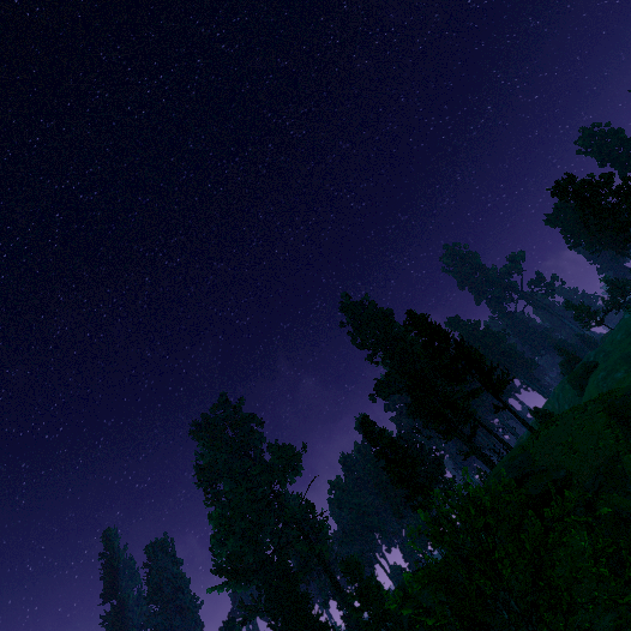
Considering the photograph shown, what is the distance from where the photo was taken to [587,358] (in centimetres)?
7495

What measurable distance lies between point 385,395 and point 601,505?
48.2 metres

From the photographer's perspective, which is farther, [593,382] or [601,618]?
[593,382]

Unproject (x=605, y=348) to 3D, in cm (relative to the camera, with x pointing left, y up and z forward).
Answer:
(-5334, -577, 7137)

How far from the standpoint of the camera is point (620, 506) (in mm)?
22905

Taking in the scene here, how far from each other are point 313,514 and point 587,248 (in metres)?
74.3

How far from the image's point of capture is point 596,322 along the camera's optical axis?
7897 centimetres

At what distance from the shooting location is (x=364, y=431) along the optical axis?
5065 centimetres

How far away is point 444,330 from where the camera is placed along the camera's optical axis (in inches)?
1554

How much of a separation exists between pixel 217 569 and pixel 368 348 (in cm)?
5292

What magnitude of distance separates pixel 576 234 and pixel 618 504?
72.7 metres

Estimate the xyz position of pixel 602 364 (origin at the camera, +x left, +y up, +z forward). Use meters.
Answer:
(-49.43, -8.07, 66.87)

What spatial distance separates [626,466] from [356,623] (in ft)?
195

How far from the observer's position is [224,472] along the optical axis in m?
77.5

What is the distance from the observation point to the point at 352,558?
6155 cm

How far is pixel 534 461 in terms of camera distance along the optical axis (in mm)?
29482

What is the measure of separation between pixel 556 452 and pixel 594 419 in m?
3.50

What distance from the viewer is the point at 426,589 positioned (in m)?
39.4

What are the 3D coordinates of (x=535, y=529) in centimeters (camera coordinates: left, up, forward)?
(-676, -650, 1225)
